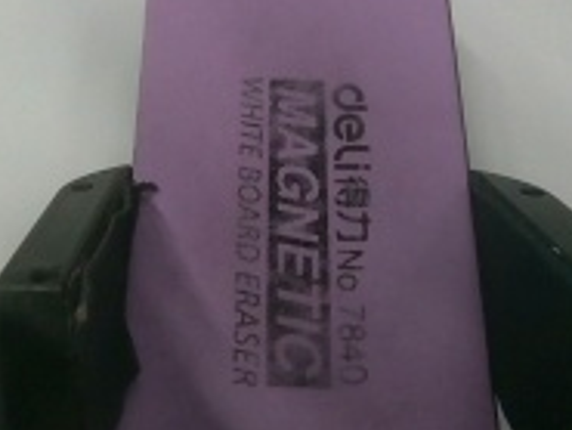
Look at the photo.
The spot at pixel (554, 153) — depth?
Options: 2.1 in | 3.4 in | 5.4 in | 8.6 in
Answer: 5.4 in
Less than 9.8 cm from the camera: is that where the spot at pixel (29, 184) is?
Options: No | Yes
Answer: No
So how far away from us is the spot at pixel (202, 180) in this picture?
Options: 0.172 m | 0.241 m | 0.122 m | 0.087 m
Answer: 0.087 m
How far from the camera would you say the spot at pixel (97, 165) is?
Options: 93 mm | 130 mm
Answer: 130 mm
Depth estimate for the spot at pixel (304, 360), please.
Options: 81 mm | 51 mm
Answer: 81 mm
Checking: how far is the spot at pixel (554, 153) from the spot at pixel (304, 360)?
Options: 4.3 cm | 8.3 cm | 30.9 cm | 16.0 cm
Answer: 8.3 cm
